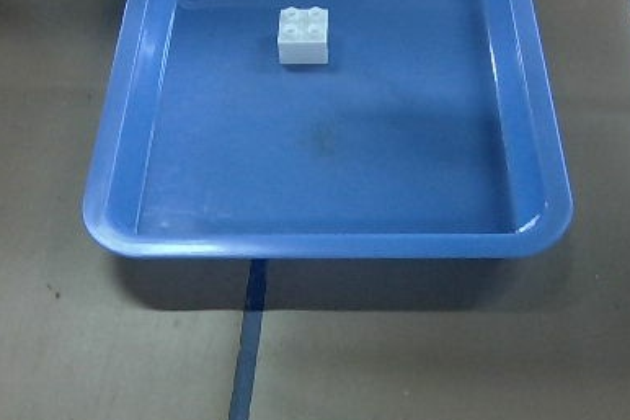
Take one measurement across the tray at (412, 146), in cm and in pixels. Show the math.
True size: about 26.5 cm
Edge pixels: (113, 67), (544, 67)
Size in the image = 544 - 113 = 431 px
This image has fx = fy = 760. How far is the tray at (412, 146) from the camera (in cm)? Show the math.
Distance from the camera = focal length * true size / size in the image = 760 * 26.5 / 431 = 46.7 cm
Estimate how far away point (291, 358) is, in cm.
39.2
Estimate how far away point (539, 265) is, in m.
0.42
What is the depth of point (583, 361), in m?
0.38
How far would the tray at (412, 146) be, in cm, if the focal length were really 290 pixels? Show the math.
Distance from the camera = focal length * true size / size in the image = 290 * 26.5 / 431 = 17.8 cm
